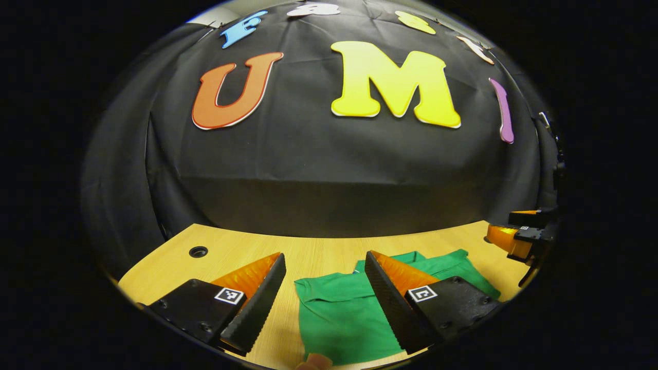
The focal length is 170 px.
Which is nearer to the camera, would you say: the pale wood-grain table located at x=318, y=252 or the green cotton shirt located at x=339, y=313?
That would be the green cotton shirt.

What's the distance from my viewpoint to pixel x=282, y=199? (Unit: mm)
Depth: 368 mm.

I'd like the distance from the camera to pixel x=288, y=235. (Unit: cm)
About 40.5 cm.

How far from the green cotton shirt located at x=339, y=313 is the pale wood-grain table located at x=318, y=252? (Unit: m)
approx 0.181 m

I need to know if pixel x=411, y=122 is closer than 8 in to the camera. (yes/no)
No

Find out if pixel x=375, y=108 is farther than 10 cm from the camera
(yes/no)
Yes

